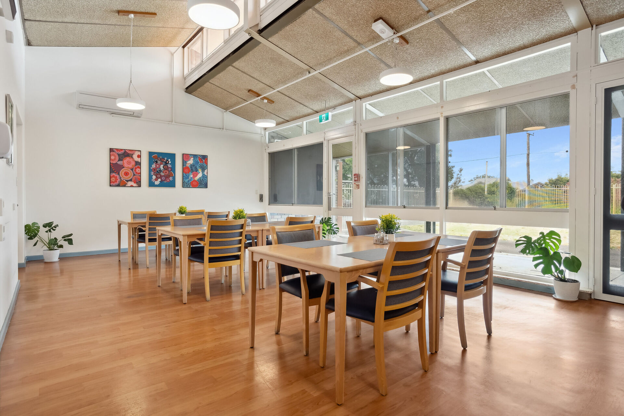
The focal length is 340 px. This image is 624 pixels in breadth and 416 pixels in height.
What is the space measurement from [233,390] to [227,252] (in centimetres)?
215

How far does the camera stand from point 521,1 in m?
3.68

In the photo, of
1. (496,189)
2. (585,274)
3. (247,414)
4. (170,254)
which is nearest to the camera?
(247,414)

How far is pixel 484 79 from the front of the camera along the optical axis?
4.87m

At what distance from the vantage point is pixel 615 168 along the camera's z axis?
3.76 metres

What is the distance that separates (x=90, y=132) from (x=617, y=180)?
28.3 ft

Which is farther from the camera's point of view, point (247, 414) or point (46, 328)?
point (46, 328)

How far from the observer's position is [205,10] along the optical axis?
3.29m

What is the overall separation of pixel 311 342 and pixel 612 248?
11.8 ft

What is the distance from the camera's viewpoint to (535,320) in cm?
325

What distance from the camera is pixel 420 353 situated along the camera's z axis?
2254 mm

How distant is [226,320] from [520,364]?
2434 millimetres

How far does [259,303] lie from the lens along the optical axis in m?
3.79

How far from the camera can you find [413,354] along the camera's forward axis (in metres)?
2.54

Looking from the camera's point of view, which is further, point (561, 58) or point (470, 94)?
point (470, 94)

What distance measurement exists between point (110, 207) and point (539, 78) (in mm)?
7905

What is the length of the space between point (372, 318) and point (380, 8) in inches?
153

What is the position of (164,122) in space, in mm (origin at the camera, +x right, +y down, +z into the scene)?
(-3417, -1997, 7895)

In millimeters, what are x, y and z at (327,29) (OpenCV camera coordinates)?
(218, -2579, 4898)

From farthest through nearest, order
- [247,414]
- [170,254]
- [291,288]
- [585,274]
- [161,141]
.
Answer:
[161,141], [170,254], [585,274], [291,288], [247,414]

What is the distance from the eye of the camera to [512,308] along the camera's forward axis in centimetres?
362

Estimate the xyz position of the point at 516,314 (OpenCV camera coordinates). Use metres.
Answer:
(2.08, 1.08, 3.45)

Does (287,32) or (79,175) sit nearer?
(287,32)
